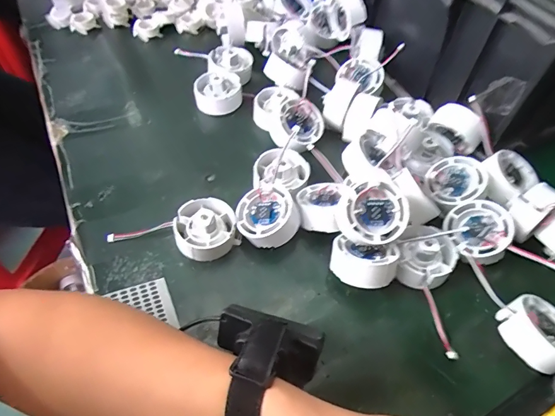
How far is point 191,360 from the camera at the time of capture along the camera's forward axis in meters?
0.233

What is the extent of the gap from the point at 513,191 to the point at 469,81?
4.93 inches

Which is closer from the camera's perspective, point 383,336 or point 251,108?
point 383,336

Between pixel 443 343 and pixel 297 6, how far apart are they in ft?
1.576

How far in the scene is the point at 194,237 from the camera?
358mm

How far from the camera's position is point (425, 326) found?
0.329m

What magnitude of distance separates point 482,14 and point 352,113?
0.530ft

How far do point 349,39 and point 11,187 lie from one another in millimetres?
672

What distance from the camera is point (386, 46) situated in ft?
1.662

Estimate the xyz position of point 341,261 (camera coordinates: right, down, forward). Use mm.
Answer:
(53, 45, 336)

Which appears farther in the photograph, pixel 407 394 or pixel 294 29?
pixel 294 29

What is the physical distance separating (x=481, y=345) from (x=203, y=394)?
230mm

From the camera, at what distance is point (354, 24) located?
519 millimetres

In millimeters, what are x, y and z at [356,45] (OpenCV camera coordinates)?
(99, -205, 514)

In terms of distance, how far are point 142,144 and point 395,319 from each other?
320 millimetres

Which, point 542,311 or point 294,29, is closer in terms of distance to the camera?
point 542,311

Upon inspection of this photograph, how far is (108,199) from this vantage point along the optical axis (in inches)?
15.71

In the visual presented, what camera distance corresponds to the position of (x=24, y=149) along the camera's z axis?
0.714 meters

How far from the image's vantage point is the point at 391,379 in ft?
1.002

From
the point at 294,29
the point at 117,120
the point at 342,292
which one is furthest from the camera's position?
the point at 294,29

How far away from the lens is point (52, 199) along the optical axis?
81.6 centimetres

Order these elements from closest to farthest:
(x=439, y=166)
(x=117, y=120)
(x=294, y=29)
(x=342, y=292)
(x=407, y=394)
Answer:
(x=407, y=394)
(x=342, y=292)
(x=439, y=166)
(x=117, y=120)
(x=294, y=29)

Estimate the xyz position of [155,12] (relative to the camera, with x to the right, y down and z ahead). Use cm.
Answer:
(-18.5, -29.7, 60.9)
